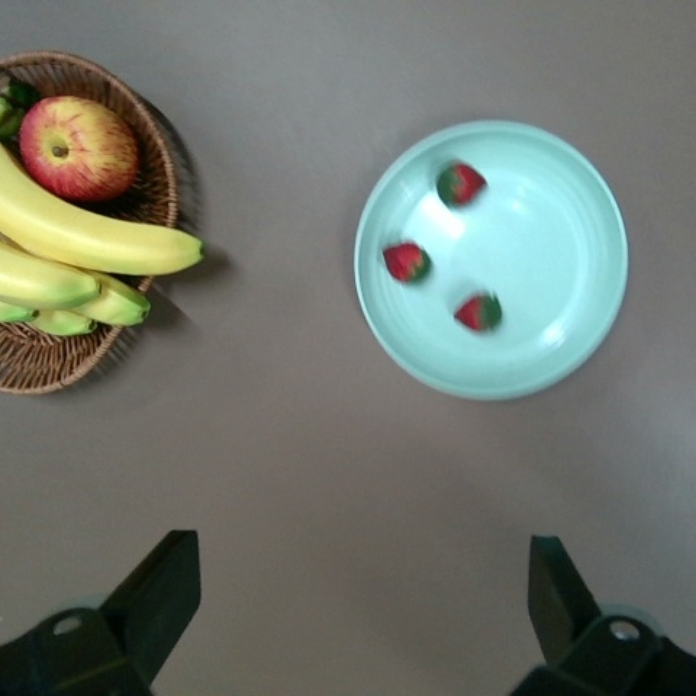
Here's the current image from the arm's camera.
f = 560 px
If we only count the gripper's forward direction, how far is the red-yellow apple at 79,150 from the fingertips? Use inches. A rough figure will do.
Approx. 9 inches.

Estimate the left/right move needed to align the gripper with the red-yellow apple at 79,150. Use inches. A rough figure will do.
Left 8 inches.

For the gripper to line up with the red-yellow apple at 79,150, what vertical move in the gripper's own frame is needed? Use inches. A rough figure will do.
Up 7 inches.

